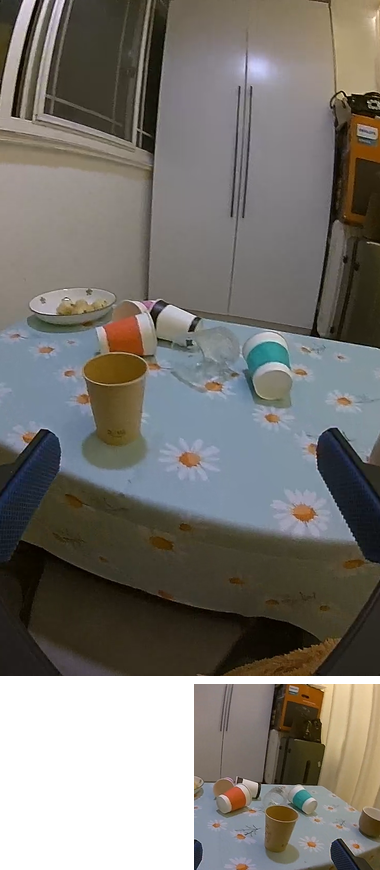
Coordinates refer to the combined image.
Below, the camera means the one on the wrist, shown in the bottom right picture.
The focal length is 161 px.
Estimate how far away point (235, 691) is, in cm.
145.4
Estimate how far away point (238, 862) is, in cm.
29.7
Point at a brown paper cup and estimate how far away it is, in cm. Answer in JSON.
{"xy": [280, 828], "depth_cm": 30.9}
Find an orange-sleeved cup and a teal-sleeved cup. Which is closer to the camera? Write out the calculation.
Orange-sleeved cup: at (233, 800), depth ≈ 45.7 cm
Teal-sleeved cup: at (302, 799), depth ≈ 52.6 cm
Depths: 45.7 < 52.6
Answer: orange-sleeved cup
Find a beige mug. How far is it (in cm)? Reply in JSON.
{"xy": [373, 821], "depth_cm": 40.0}
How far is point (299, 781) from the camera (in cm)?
151.8
